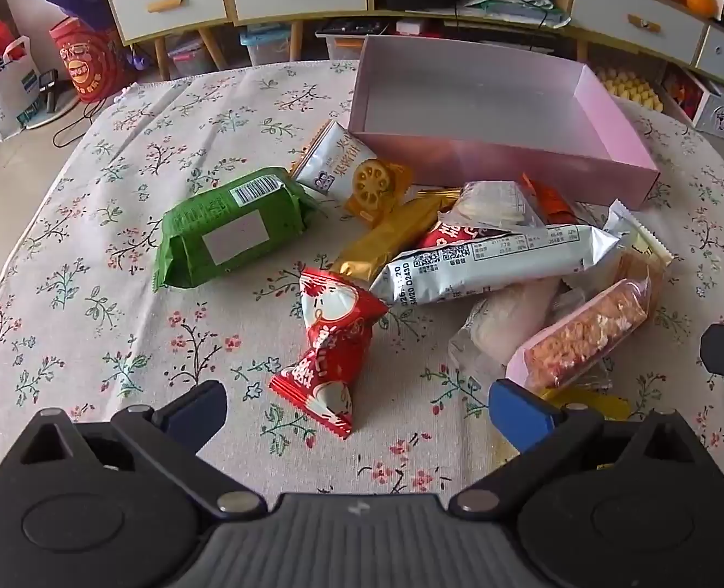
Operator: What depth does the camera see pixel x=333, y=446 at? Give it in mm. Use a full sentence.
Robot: In camera coordinates, pixel x=333, y=446 has a depth of 193mm.
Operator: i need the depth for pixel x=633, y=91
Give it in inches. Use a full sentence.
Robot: From where the picture was taken, pixel x=633, y=91 is about 37.6in away.
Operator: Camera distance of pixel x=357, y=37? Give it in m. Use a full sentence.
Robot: The camera sees pixel x=357, y=37 at a depth of 0.942m.
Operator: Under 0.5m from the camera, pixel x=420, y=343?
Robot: yes
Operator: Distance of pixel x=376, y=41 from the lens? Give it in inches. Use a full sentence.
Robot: In this image, the depth of pixel x=376, y=41 is roughly 14.3in.
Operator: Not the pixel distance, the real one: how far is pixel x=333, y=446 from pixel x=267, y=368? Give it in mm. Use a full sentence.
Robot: The segment joining pixel x=333, y=446 and pixel x=267, y=368 has a length of 58mm.
